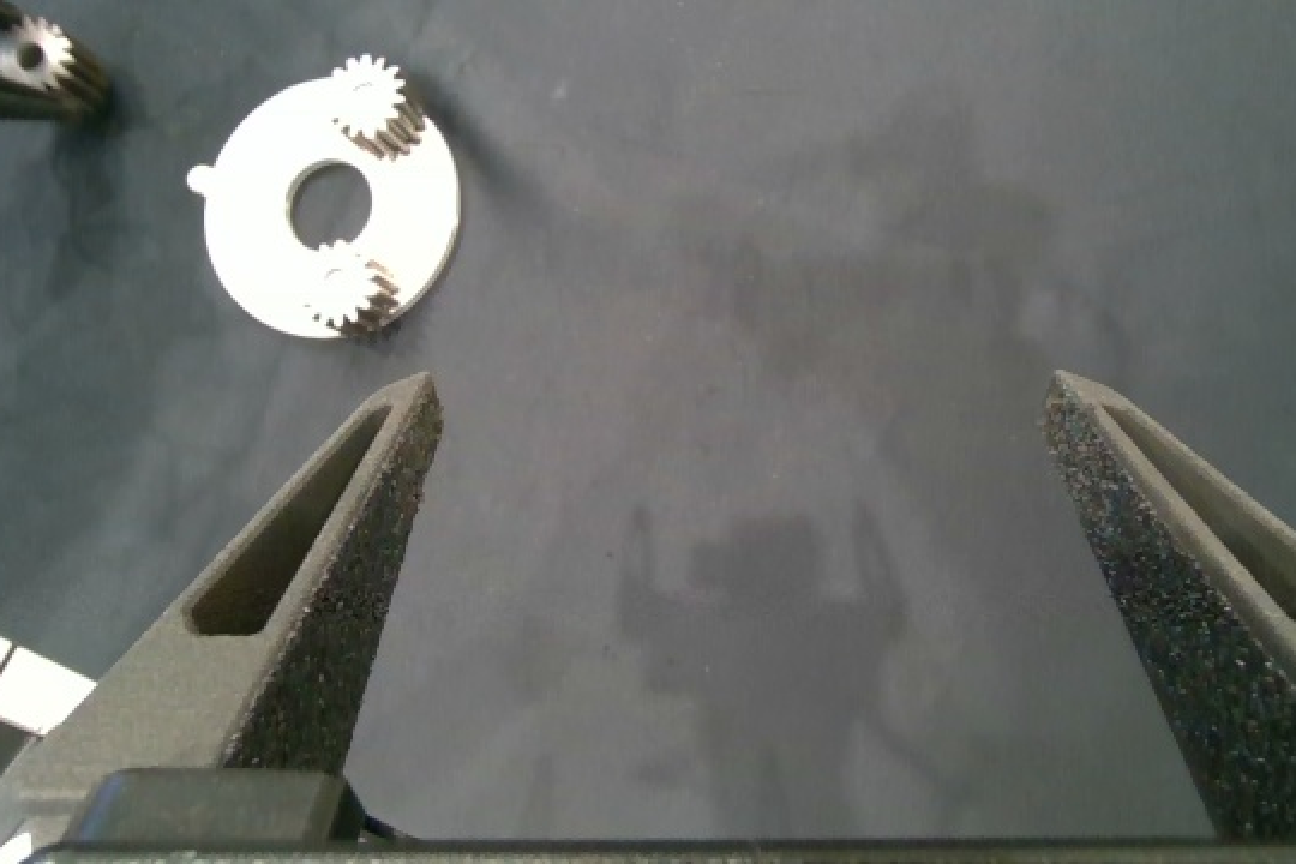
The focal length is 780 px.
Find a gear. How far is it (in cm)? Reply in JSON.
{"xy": [378, 116], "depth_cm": 37.6}
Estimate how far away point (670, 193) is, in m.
0.390
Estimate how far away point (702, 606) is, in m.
0.373
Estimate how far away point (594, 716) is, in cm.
37.5
